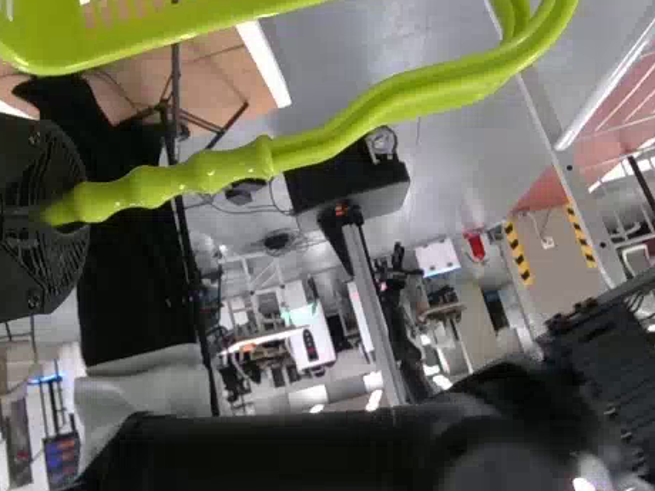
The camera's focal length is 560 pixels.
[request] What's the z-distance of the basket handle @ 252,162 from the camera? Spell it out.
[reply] Nineteen centimetres.
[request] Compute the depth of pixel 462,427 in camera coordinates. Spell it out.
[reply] Twenty-eight centimetres.
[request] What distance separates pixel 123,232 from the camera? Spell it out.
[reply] One hundred forty-six centimetres.
